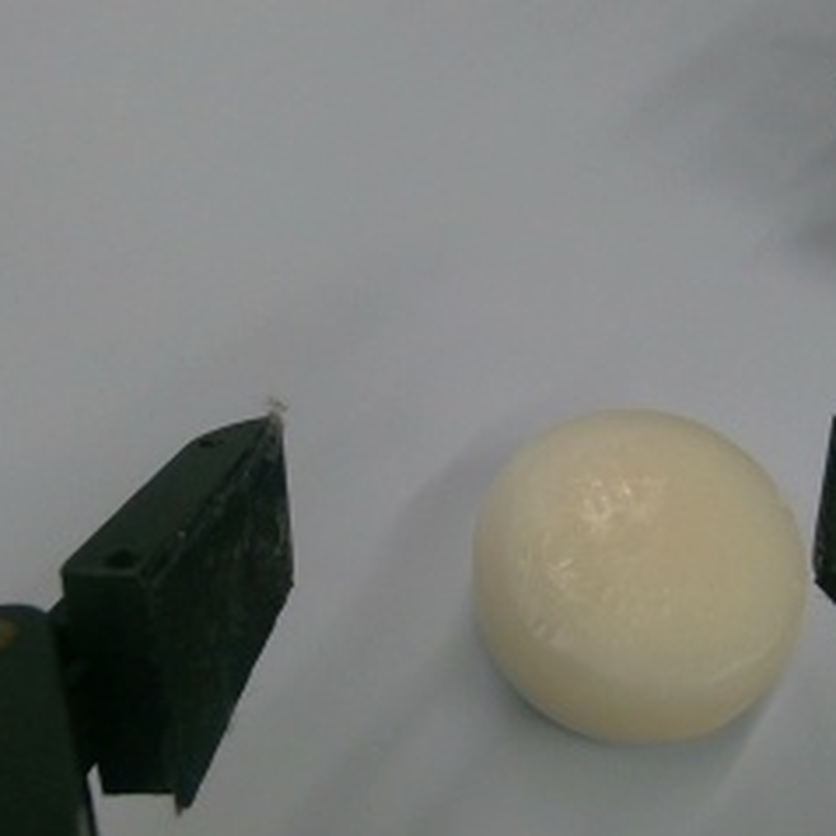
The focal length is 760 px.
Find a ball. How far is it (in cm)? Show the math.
Pixel: (641, 568)
Opposite edges: (640, 411), (640, 739)
Size in pixels = 739 - 411 = 328 px
Actual size ≈ 6.5 cm
Distance = focal length * actual size / size in pixels = 760 * 6.5 / 328 = 15.1 cm
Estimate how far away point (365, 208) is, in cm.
24.4
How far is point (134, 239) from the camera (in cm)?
23.4
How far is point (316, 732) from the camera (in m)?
0.15
